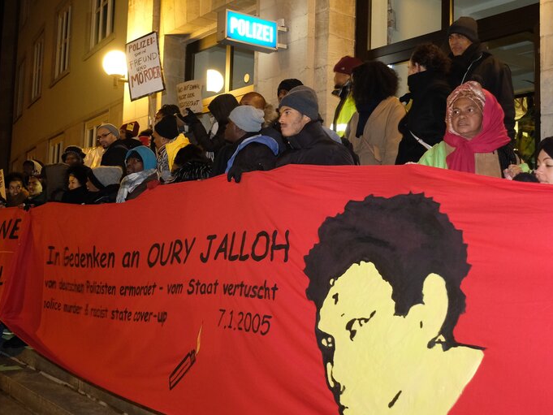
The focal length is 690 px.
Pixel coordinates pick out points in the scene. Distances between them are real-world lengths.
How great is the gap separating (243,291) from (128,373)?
148 centimetres

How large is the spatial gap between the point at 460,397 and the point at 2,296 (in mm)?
5539

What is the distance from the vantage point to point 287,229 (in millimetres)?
3945

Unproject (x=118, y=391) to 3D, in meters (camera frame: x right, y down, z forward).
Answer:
(-1.17, 1.37, 5.12)

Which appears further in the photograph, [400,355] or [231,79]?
[231,79]

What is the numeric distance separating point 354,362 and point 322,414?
0.35m

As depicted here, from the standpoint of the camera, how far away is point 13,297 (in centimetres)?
703

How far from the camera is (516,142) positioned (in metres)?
6.63

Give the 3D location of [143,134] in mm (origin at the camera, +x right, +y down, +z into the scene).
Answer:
(-1938, -1064, 10046)

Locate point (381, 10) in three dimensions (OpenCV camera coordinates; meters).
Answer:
(1.44, -2.70, 9.49)

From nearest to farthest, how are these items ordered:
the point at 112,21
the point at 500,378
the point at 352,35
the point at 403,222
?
1. the point at 500,378
2. the point at 403,222
3. the point at 352,35
4. the point at 112,21

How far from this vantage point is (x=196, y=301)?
14.9ft

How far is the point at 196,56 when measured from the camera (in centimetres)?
1353

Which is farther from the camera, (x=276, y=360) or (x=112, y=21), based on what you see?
(x=112, y=21)

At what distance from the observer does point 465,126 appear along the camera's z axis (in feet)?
14.2

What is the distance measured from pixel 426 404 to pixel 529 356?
0.50 meters

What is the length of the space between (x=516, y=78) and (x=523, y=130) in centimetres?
700

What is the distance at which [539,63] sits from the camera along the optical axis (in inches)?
267

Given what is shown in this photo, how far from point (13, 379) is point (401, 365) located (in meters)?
5.16

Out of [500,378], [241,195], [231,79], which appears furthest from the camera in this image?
[231,79]

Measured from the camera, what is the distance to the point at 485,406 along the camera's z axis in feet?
8.81

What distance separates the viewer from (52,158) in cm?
2143

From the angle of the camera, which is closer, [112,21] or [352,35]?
[352,35]
